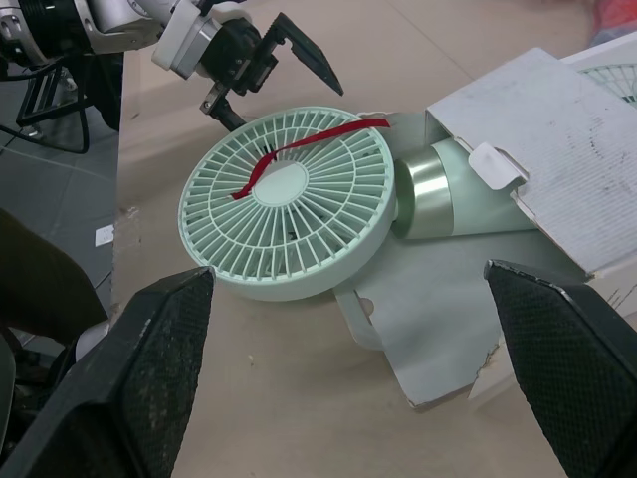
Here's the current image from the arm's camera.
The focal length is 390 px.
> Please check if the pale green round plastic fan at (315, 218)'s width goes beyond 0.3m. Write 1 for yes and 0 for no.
0
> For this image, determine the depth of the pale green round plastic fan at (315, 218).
Maybe 0.231m.
